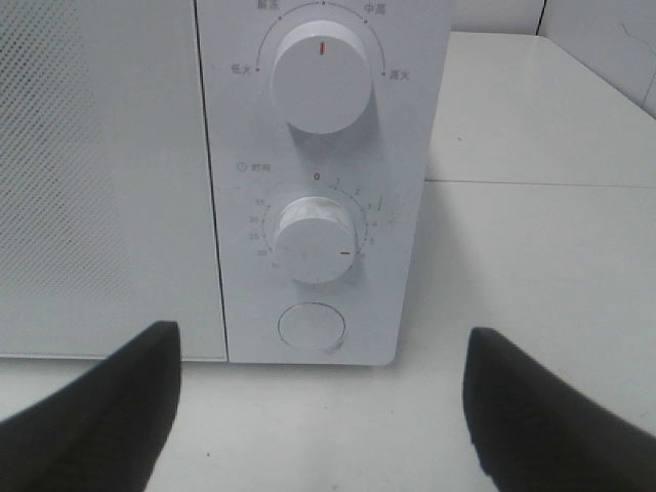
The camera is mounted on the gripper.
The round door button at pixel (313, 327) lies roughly 6.0 inches from the fingertips.
